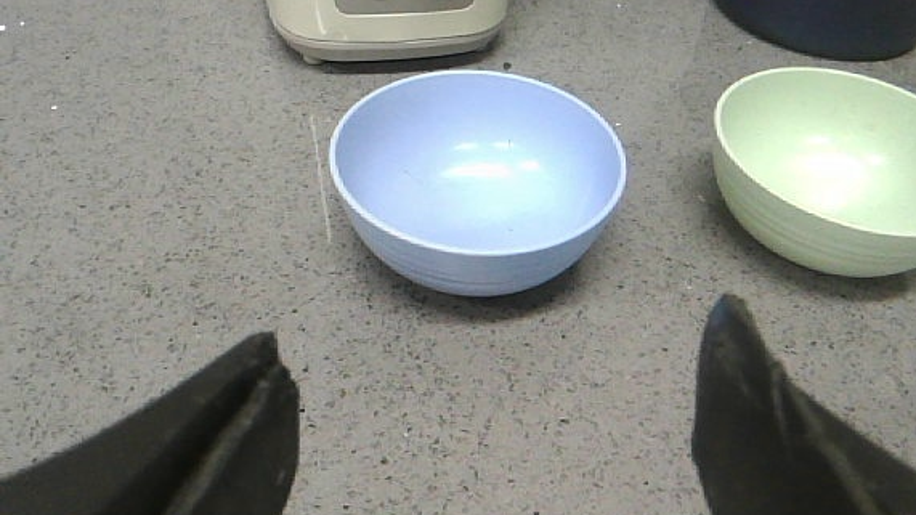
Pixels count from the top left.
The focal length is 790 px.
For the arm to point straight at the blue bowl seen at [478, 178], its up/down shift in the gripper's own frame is 4.9 cm down.
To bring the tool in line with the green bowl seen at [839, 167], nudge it right.
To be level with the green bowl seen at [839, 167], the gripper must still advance 32.1 cm.
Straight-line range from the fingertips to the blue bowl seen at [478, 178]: 29.6 cm.
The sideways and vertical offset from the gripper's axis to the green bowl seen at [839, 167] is 18.4 cm right and 5.3 cm down.
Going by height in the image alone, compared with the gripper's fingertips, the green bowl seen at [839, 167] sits higher.
